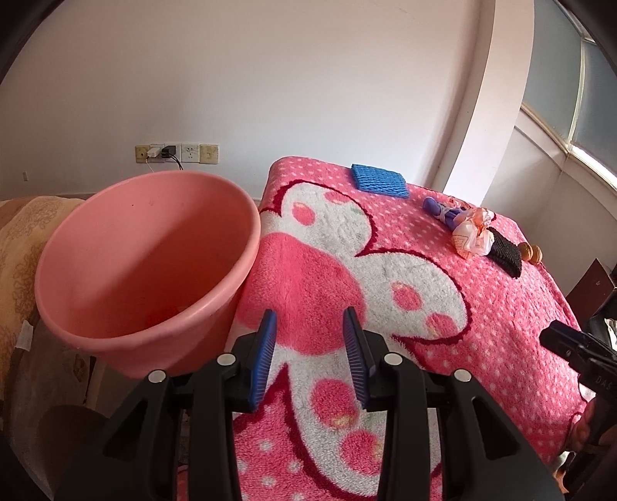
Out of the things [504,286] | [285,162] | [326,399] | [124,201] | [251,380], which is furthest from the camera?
[285,162]

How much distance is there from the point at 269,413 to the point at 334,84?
37.77 inches

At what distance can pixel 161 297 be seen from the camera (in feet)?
0.962

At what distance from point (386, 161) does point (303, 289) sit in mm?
948

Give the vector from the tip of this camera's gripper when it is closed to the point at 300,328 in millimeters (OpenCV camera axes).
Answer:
(-6, 15, 21)

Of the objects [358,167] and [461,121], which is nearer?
[358,167]

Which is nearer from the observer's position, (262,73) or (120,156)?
(262,73)

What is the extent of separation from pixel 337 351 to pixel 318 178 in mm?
242

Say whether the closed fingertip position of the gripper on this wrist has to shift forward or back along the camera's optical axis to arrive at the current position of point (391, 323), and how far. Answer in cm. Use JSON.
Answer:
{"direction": "forward", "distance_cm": 4.2}

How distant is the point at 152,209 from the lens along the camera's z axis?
0.249 m

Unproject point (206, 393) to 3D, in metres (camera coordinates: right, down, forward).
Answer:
(-0.033, 0.044, 0.061)

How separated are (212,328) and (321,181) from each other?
24.3cm

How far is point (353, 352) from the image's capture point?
3.68 inches

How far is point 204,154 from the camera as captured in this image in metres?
0.872

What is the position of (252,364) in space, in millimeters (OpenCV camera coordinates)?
(-21, 40, 78)

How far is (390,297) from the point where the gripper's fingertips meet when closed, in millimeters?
94

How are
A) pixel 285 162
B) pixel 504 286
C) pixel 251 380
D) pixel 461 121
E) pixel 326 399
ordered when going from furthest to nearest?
pixel 461 121, pixel 285 162, pixel 504 286, pixel 326 399, pixel 251 380

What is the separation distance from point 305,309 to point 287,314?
0.054ft

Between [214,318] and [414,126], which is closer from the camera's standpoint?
[214,318]

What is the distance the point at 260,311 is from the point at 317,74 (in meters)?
0.895

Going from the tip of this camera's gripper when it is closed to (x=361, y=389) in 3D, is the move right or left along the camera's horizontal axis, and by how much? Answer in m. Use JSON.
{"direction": "right", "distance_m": 0.019}

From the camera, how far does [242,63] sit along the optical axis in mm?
641

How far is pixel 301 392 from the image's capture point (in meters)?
0.118

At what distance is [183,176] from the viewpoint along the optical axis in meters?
0.243

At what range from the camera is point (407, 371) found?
69 millimetres

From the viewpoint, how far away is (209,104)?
2.417 ft

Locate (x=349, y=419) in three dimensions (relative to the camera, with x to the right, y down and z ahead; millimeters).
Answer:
(23, 95, 111)
